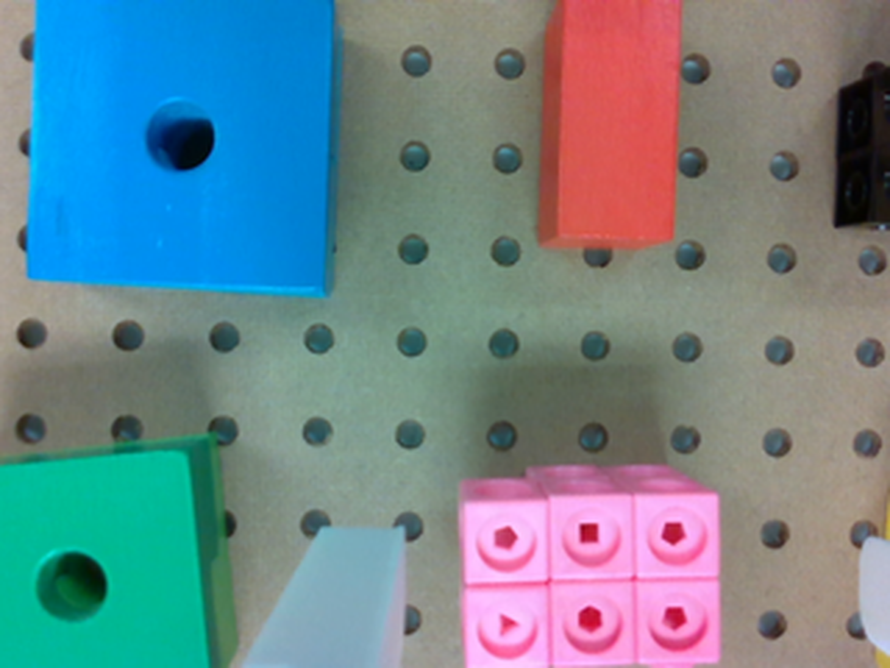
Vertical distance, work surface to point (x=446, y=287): 0.000 m
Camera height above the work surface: 0.233 m
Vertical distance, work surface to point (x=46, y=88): 0.030 m
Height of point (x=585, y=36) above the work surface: 0.031 m
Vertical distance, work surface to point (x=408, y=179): 0.000 m
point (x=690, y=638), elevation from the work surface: 0.038 m
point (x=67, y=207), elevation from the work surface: 0.030 m
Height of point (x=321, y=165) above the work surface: 0.029 m
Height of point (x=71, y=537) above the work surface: 0.030 m
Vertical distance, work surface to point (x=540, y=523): 0.039 m
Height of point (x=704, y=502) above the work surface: 0.040 m
